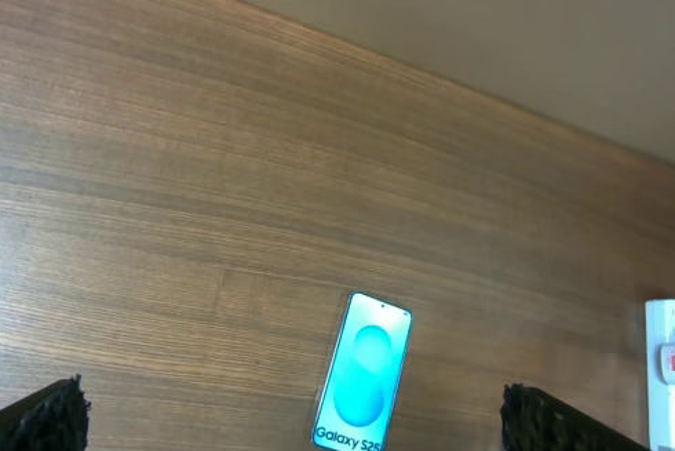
if the hand moves 40 centimetres straight ahead, does it still fall short of the phone
True or false? -> false
how far left-right is the phone relative to the hand
Don't use digits. -> right by five centimetres
